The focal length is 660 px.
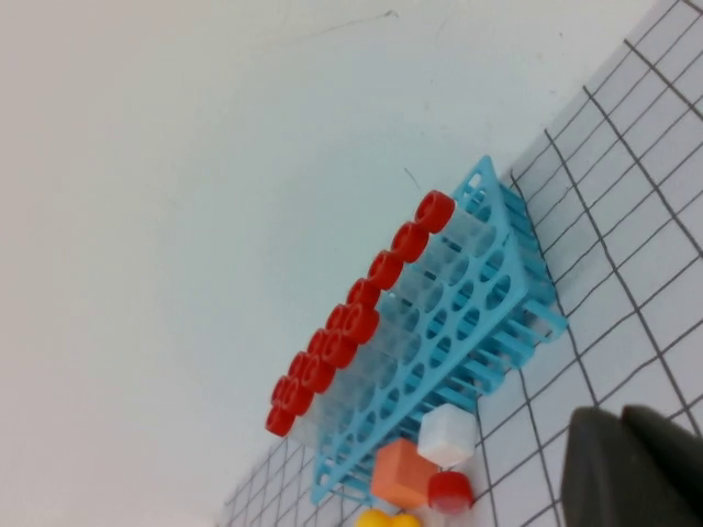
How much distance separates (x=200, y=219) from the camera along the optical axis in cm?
64.4

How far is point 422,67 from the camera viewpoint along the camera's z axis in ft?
1.817

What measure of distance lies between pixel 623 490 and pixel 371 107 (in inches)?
20.47

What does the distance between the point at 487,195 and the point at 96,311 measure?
43.9 centimetres

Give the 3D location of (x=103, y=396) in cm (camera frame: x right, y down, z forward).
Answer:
(-28.2, 14.6, 78.5)

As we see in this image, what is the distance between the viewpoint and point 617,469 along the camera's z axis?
0.089 m

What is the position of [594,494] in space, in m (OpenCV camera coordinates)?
(0.034, 0.030, 0.090)

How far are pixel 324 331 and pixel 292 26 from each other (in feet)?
0.812

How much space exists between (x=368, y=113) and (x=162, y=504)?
2.004 feet

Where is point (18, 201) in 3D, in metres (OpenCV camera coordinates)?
(-0.311, -0.068, 0.639)

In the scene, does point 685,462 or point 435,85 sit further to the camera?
point 435,85

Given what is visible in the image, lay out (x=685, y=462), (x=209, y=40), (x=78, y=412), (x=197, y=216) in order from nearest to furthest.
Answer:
(x=685, y=462), (x=209, y=40), (x=197, y=216), (x=78, y=412)

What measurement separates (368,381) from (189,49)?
30.9 centimetres

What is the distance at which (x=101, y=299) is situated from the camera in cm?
70.3

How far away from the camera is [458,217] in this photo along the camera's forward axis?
1.500 feet

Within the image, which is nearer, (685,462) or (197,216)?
(685,462)

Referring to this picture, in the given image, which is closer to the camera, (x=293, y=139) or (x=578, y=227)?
(x=578, y=227)

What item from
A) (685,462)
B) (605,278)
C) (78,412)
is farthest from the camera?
(78,412)

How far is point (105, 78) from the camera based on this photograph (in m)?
0.569

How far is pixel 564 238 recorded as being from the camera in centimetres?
47.2

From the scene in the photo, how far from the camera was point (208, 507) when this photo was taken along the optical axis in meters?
0.895

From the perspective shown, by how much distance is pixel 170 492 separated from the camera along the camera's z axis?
0.880 meters

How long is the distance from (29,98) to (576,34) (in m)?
0.459
